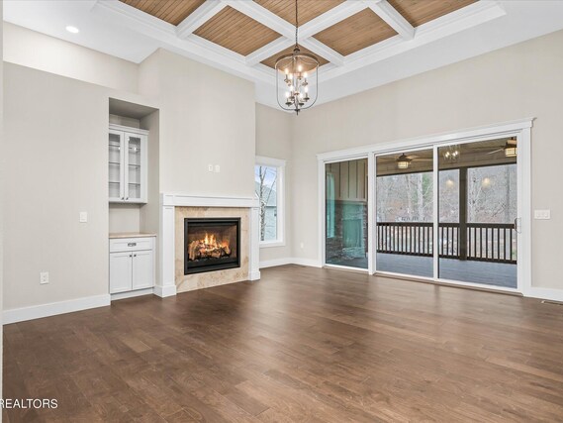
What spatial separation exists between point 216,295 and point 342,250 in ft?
10.3

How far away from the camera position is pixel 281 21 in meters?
4.41

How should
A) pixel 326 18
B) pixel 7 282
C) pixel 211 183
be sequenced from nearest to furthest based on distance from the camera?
1. pixel 7 282
2. pixel 326 18
3. pixel 211 183

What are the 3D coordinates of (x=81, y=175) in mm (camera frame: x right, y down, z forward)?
(-2543, -453, 4103)

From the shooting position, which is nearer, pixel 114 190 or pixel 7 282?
pixel 7 282

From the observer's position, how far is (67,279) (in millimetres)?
3949

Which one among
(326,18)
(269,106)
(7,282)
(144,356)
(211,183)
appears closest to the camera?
(144,356)

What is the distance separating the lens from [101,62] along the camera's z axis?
496 cm

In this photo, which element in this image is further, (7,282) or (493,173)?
(493,173)

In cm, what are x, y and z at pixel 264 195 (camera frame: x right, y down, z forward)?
(-38, -36, 728)

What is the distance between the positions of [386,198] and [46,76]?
5510 mm

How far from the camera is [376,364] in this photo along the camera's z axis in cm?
250

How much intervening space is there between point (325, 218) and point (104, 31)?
198 inches

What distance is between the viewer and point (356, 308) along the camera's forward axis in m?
3.97

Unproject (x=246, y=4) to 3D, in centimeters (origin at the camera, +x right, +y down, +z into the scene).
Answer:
(-43, -260, 404)

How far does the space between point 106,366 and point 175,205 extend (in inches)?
103

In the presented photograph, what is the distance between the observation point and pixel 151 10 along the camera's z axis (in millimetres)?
4210

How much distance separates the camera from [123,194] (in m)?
4.80

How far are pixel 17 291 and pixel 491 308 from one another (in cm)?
556

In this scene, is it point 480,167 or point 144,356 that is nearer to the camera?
point 144,356

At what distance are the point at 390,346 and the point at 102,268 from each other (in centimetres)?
364

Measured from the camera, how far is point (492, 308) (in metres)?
3.94

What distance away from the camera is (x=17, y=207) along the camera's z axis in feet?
11.9
